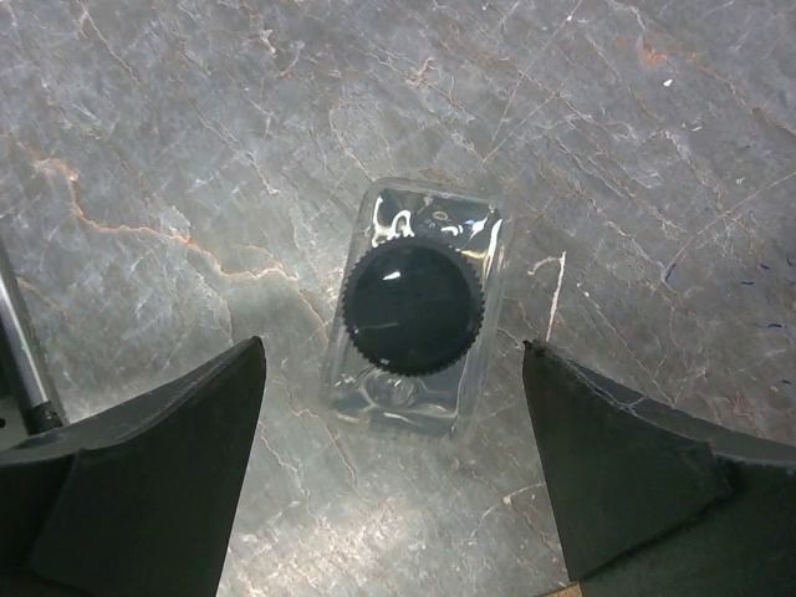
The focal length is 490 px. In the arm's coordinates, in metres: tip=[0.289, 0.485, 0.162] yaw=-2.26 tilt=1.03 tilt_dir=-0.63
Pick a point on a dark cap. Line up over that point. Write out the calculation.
Dark cap: pixel (413, 306)
Spot straight below the gripper: (391, 354)
Gap right in the picture ≈ 0.009 m
Gap up in the picture ≈ 0.010 m
Picture right, in the arm's axes = (cos(yaw), sin(yaw)) = (cos(-2.26), sin(-2.26)) = (-0.636, -0.772)
Picture up, in the arm's axes = (-sin(yaw), cos(yaw)) = (0.772, -0.636)
Move = gap right × picture right + gap up × picture up = 0.009 × (-0.636, -0.772) + 0.010 × (0.772, -0.636) = (0.002, -0.013) m
Target = tip + move = (0.289, 0.485) + (0.002, -0.013) = (0.291, 0.472) m
Length of the move = √(0.002² + (-0.013)²) = 0.013 m
Lined up to begin with (within 0.02 m)? 0.013 < 0.02, so yes
